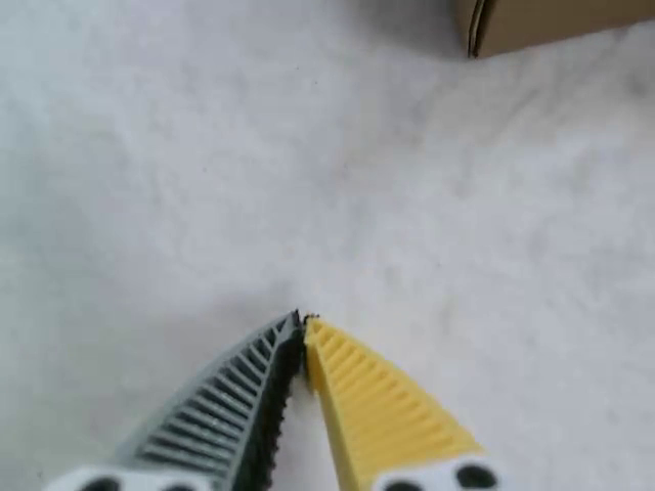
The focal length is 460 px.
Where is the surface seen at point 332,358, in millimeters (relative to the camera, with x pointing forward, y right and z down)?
(113, 1, 27)

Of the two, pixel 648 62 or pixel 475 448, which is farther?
pixel 648 62

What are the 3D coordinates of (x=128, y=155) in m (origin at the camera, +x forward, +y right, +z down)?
(0.160, -0.069, -0.031)

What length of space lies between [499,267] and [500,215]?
17mm

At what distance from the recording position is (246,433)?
0.087m

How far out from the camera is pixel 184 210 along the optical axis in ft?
0.506

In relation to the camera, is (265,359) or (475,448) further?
(265,359)

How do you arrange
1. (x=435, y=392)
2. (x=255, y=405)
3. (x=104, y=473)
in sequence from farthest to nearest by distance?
(x=435, y=392) → (x=255, y=405) → (x=104, y=473)

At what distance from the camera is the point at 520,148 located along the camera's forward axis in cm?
14.8

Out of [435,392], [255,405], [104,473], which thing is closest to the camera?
[104,473]

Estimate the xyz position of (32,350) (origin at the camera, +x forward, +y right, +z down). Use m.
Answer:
(0.150, -0.096, 0.034)

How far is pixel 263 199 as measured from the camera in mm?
153

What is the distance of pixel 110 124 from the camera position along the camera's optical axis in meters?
0.162

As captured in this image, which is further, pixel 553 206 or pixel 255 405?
pixel 553 206

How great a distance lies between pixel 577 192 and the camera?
0.144 metres

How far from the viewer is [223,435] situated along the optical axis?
8.7 centimetres

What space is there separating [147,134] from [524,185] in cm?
12.7

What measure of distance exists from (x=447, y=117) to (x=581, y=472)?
0.113 metres

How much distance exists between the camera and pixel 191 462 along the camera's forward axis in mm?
80

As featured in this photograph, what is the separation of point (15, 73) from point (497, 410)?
20.2 cm

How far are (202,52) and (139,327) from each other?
0.320ft

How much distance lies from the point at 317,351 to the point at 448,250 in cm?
5.6

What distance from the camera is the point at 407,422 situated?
3.58 inches
